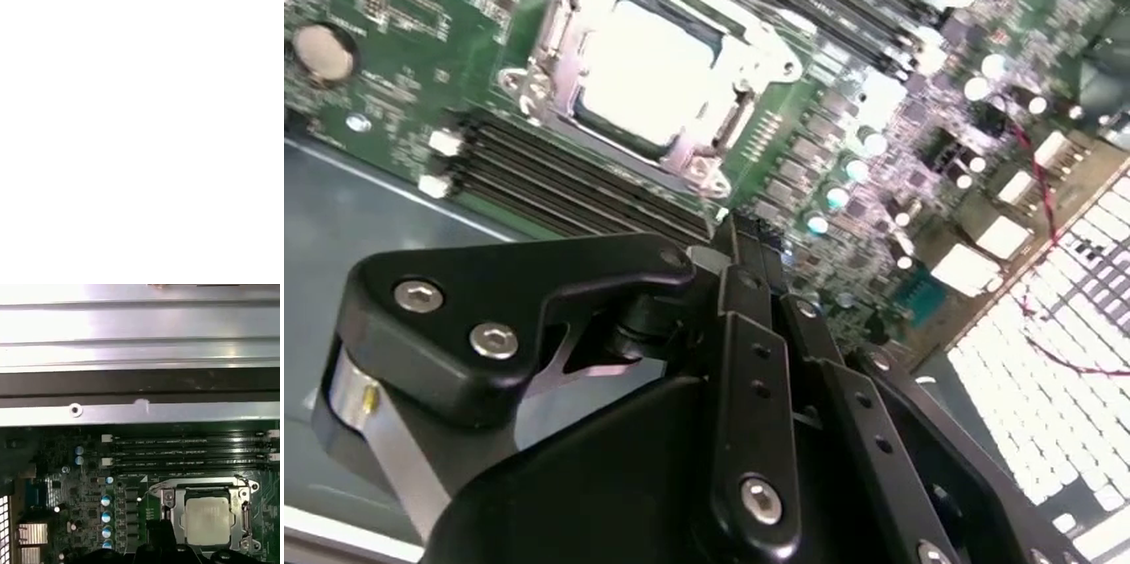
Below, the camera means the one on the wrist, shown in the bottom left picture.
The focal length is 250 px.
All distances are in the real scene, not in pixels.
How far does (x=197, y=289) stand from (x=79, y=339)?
5.27 inches

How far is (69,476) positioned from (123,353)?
0.438 feet

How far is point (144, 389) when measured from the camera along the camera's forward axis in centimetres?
8.7

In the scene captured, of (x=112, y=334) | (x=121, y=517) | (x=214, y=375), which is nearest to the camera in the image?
(x=214, y=375)

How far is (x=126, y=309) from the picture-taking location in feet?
0.872

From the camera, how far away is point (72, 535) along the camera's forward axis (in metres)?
0.231

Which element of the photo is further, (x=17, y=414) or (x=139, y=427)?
(x=139, y=427)

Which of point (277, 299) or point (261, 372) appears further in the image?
point (277, 299)

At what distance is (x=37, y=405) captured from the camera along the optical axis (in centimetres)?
8.8

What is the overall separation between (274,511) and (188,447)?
0.102 metres

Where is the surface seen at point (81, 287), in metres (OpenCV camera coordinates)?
(-0.060, -0.141, 0.266)

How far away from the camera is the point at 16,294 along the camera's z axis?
0.266 meters

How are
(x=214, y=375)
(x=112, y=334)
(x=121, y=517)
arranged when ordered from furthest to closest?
(x=112, y=334), (x=121, y=517), (x=214, y=375)

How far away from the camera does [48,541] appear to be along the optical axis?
0.675 ft

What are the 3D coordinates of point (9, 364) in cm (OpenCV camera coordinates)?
(-13.5, -6.1, 26.4)

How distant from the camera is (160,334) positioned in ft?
0.869

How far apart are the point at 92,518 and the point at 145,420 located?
0.577 ft

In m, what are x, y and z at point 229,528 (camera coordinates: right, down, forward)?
(0.082, 0.094, 0.225)

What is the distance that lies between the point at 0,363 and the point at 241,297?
0.260m

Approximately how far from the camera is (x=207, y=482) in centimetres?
23.2

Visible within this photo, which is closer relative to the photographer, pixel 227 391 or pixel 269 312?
pixel 227 391

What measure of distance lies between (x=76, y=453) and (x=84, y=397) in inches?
5.87

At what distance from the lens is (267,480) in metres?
0.234
